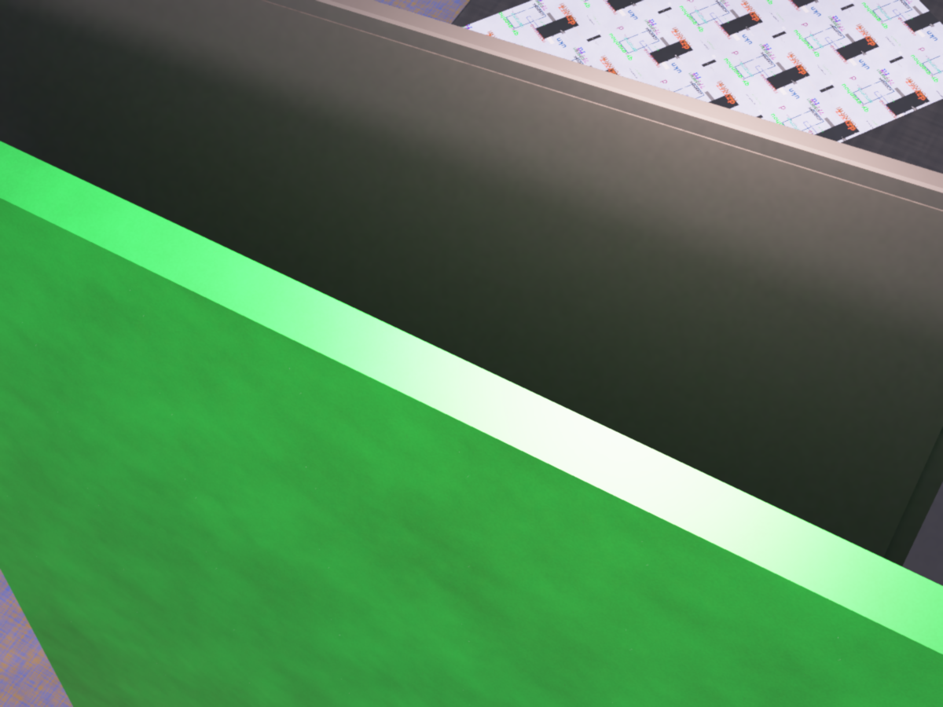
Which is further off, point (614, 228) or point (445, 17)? The farther one is point (445, 17).
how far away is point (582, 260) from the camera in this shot The camera is 0.644 metres from point (582, 260).
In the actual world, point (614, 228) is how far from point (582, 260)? Best guess: 0.028 metres.
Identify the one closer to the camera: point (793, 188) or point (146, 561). point (793, 188)
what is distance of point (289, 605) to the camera It's about 0.713 metres away.
